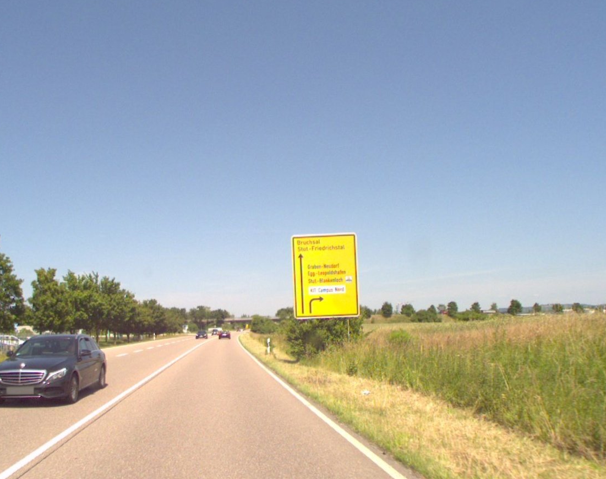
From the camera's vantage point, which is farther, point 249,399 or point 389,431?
point 249,399

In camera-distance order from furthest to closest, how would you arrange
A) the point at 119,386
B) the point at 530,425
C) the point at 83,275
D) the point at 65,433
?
the point at 83,275
the point at 119,386
the point at 530,425
the point at 65,433

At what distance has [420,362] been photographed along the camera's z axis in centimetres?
1230

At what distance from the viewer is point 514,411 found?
814 cm

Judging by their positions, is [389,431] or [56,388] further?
[56,388]

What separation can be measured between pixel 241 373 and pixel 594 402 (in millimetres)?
11937

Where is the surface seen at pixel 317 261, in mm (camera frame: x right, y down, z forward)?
(414, 976, 23410)

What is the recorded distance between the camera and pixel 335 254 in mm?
23557

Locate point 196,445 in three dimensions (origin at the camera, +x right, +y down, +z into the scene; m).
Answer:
(-1.39, 2.61, 6.51)

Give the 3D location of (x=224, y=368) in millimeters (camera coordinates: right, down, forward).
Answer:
(-3098, 4847, 19911)

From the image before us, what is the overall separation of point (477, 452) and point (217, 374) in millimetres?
12092

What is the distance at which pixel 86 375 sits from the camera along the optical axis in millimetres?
11363

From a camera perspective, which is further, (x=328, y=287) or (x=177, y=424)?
(x=328, y=287)

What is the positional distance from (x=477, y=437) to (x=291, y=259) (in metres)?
18.6

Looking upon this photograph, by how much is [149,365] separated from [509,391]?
16.0m

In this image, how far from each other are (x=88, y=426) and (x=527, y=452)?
19.5 feet

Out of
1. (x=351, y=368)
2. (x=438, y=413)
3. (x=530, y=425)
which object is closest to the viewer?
(x=530, y=425)

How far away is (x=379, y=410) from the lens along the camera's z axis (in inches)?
362

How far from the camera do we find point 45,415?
8450 millimetres

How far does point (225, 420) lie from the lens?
8418 mm

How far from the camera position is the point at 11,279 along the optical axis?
3271 cm

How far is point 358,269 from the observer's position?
23.2 m

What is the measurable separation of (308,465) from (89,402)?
6.38m
